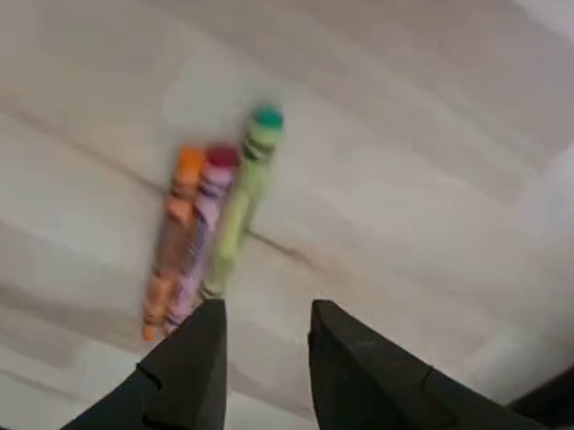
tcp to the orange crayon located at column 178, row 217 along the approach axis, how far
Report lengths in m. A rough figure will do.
0.06 m
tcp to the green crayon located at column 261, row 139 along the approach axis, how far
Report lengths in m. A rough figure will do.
0.05 m
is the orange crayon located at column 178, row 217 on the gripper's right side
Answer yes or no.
no
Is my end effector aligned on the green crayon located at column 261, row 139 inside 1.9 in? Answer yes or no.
yes
